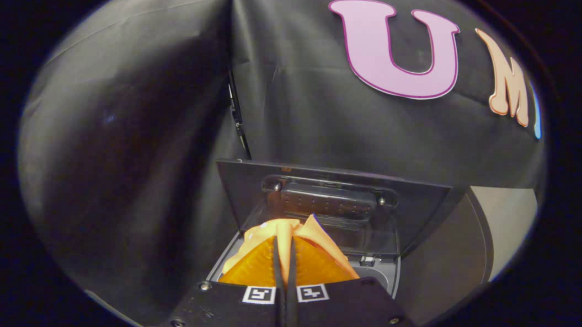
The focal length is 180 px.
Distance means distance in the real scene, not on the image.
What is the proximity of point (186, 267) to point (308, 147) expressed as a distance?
528mm

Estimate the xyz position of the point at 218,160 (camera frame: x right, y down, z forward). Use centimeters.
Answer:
(-10.7, -0.5, 25.4)

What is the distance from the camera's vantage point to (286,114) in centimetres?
45.5

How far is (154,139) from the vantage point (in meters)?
0.259

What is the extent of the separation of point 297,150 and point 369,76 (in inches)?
11.72

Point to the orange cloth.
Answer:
(283, 235)

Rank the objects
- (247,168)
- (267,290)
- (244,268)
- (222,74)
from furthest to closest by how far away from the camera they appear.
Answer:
(222,74) > (247,168) > (244,268) > (267,290)

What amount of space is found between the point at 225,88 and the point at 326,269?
442 millimetres

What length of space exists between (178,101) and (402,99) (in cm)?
47.4

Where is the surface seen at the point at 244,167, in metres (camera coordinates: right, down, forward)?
(-0.065, 0.006, 0.245)

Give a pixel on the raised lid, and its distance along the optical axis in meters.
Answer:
(335,202), 0.225 meters

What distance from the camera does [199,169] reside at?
0.391 meters

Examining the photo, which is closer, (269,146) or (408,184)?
(408,184)

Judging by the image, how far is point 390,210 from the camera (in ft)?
0.740

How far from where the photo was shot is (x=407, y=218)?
228 mm

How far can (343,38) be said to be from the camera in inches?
11.49

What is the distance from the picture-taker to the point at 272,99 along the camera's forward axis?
0.425m

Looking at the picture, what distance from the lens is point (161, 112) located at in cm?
25.2

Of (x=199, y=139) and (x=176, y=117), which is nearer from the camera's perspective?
(x=176, y=117)
